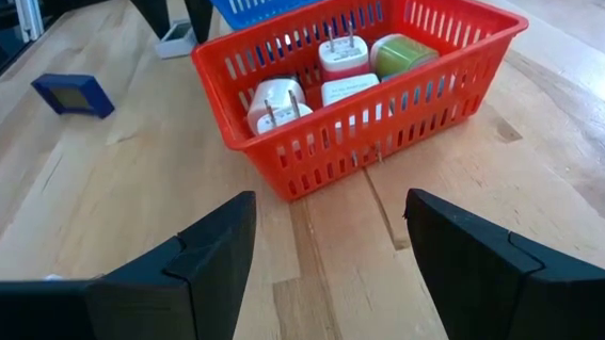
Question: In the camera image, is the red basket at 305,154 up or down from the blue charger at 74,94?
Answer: down

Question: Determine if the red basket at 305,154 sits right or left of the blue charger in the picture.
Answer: right

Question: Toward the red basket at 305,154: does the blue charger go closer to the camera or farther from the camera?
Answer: closer

